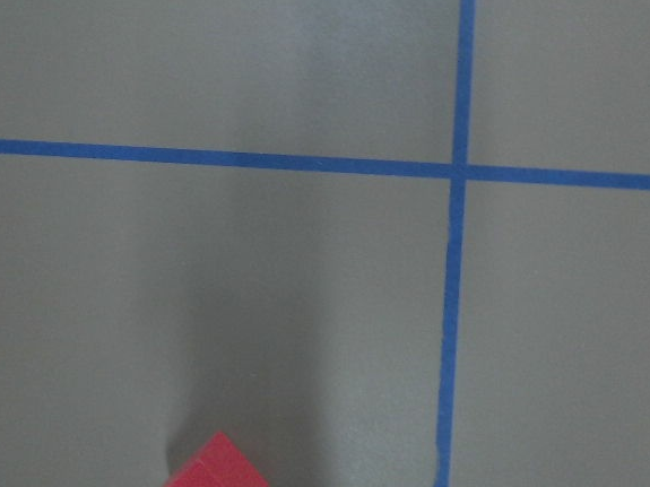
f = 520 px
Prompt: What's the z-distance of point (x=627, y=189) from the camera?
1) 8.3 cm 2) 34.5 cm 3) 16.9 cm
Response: 2

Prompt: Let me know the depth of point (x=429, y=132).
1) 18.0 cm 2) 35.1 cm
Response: 2

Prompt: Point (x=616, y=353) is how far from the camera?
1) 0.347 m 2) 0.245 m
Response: 1

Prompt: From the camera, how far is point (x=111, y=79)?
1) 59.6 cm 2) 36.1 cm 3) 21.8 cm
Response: 2

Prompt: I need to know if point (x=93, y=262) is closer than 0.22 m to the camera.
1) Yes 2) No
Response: 2

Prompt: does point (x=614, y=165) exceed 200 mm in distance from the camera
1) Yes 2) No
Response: 1

